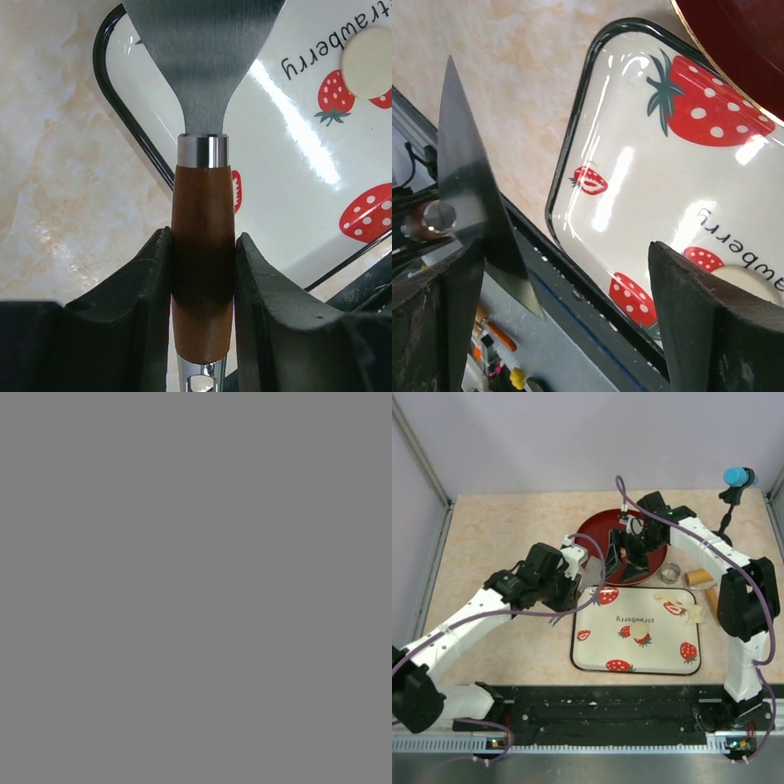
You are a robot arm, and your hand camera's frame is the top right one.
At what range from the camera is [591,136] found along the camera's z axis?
304 millimetres

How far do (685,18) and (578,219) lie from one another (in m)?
0.232

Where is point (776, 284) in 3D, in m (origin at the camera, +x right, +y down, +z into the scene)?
(0.129, 0.061, 0.244)

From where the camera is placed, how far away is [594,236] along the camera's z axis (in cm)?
36.8

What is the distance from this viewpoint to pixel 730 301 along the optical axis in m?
0.085

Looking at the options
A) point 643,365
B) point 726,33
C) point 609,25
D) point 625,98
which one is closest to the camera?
point 726,33

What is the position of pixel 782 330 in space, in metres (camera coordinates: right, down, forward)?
(0.034, 0.023, 0.061)

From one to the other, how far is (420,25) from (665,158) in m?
0.362

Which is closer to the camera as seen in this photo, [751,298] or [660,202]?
[751,298]

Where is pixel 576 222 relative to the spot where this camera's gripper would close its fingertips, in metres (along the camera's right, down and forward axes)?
(-0.003, 0.007, 0.231)

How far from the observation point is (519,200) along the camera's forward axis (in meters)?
0.456

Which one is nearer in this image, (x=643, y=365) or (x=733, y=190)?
(x=733, y=190)

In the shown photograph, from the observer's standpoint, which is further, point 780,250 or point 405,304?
point 780,250

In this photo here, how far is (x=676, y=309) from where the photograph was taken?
4.35 inches

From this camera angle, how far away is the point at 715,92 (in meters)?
0.213

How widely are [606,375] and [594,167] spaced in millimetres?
338

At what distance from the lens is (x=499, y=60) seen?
349 millimetres

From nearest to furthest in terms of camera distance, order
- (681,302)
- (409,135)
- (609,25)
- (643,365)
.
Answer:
1. (681,302)
2. (609,25)
3. (643,365)
4. (409,135)

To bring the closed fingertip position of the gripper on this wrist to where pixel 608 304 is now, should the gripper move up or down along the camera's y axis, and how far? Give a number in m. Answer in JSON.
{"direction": "down", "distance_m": 0.116}

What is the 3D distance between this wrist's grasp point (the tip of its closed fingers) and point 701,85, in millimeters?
136

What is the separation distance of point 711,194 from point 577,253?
0.190 metres

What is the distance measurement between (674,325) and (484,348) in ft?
2.969

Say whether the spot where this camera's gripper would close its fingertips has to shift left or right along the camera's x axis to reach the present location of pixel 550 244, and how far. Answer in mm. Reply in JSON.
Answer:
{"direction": "left", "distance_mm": 40}

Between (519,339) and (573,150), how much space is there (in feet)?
1.766

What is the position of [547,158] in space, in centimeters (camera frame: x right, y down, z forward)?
(-4.2, -3.9, 36.8)

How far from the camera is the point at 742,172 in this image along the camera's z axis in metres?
0.225

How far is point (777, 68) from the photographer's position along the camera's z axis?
0.184m
